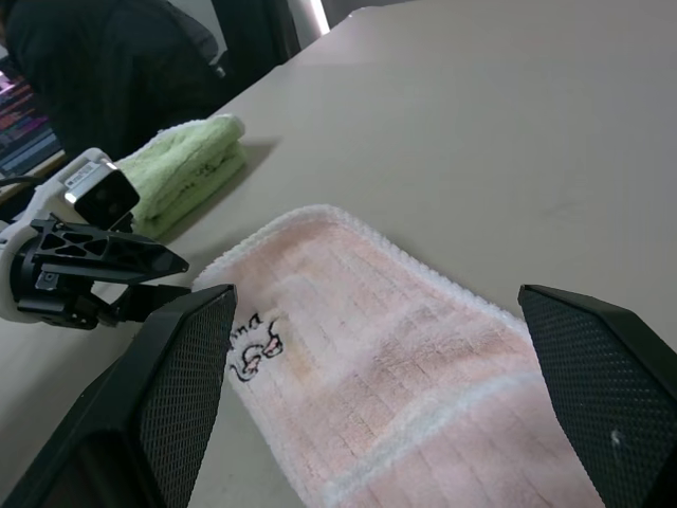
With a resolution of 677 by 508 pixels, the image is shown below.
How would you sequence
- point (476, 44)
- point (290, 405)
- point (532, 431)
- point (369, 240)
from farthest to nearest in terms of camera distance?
point (476, 44) > point (369, 240) > point (290, 405) > point (532, 431)

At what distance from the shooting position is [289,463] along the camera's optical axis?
0.192 m

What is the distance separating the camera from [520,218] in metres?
0.244

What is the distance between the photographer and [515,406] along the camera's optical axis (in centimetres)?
16.7

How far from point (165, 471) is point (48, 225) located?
227mm

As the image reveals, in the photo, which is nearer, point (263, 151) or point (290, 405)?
point (290, 405)

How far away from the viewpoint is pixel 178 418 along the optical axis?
0.224 ft

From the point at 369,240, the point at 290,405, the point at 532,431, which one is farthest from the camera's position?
the point at 369,240

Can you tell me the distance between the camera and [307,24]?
2.818 feet

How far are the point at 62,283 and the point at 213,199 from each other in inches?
8.18

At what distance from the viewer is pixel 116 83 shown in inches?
33.45

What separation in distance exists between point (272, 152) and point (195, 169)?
83 mm

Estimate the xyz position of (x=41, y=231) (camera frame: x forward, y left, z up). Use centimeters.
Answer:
(23.8, 17.2, 1.5)

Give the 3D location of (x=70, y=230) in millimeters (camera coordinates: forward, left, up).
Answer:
(232, 150, 15)

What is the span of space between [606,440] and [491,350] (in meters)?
0.120

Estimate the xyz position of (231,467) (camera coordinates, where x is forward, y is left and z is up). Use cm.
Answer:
(20.1, 5.1, -10.2)

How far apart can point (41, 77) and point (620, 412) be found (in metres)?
1.065

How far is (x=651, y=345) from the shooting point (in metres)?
0.066

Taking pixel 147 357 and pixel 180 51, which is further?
pixel 180 51

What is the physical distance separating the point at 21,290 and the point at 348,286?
0.609ft

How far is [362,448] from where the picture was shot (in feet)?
0.596

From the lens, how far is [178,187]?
401mm
